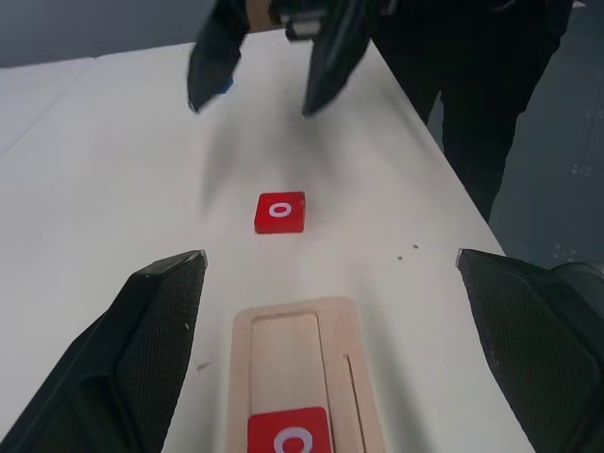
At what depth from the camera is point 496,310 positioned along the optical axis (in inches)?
3.35

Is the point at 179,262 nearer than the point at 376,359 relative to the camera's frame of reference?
Yes

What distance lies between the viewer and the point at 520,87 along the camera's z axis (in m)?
0.648

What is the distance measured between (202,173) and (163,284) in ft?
0.844

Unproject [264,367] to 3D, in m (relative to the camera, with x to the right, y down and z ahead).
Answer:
(-0.019, 0.072, 0.191)

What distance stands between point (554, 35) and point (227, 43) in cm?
60.3

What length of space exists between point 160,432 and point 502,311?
0.250 ft

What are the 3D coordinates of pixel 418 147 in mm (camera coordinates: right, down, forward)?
(102, -71, 327)

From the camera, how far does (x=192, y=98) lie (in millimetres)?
203

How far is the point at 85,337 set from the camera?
2.48 inches

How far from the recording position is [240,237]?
261 millimetres

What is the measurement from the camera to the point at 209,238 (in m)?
0.263

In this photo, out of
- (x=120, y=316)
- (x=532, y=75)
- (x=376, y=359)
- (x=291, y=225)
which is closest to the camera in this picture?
(x=120, y=316)

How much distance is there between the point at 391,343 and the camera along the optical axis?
0.197 meters

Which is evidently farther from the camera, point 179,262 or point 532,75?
point 532,75

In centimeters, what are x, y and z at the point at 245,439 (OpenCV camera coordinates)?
(-2.5, 9.5, 16.6)

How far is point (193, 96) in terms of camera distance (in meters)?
0.202

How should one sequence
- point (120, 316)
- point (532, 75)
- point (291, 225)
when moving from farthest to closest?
point (532, 75) > point (291, 225) > point (120, 316)

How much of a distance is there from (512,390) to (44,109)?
0.570m

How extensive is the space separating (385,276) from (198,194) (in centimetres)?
16.2

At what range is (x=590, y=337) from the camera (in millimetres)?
60

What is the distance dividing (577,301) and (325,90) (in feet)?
0.436

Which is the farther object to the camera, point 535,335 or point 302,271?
point 302,271
